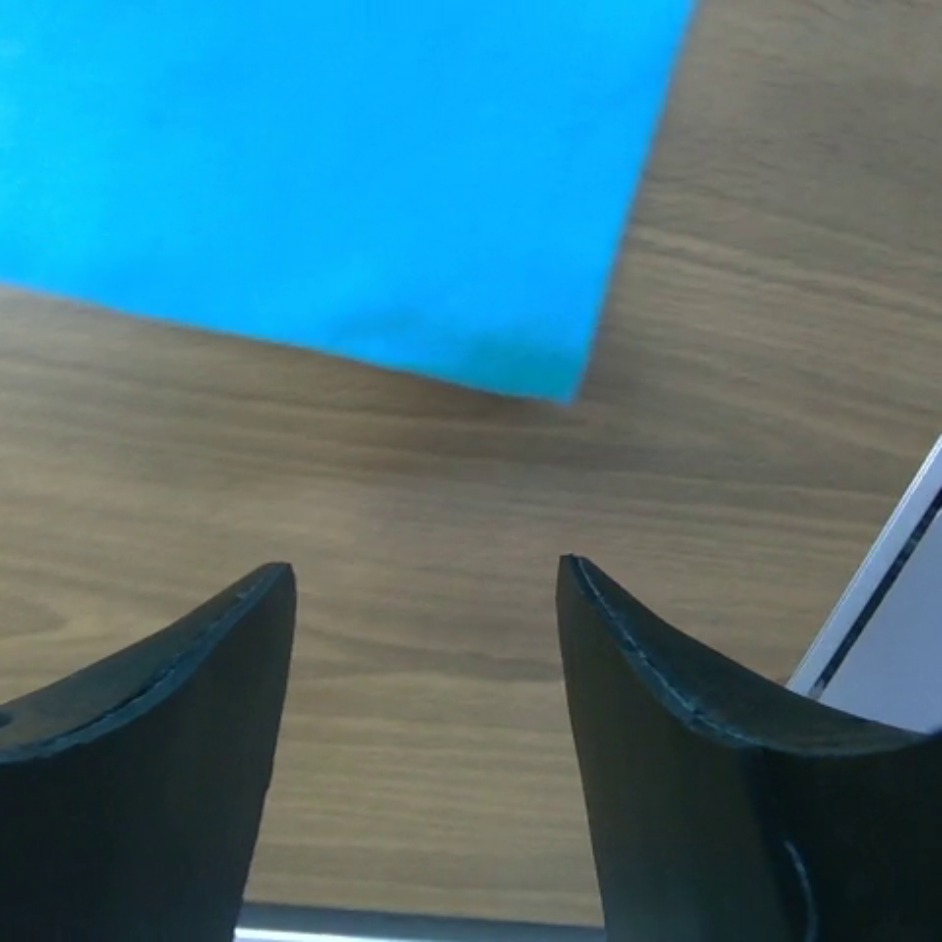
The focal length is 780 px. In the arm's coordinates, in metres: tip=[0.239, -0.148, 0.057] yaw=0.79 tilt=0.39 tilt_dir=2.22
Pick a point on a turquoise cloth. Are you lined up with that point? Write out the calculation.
Turquoise cloth: at (379, 181)
Going straight down, the gripper lands at: (419, 486)
Gap right in the picture ≈ -0.005 m
Gap up in the picture ≈ 0.068 m
Picture right, in the arm's axes = (cos(yaw), sin(yaw)) = (cos(0.79), sin(0.79)) = (0.704, 0.710)
Picture up, in the arm's axes = (-sin(yaw), cos(yaw)) = (-0.710, 0.704)
Move = gap right × picture right + gap up × picture up = -0.005 × (0.704, 0.710) + 0.068 × (-0.710, 0.704) = (-0.052, 0.044) m
Goal = tip + move = (0.239, -0.148) + (-0.052, 0.044) = (0.187, -0.104) m
Length of the move = √((-0.052)² + 0.044²) = 0.068 m
Lined up (within 0.02 m)? 0.068 ≥ 0.02, so no
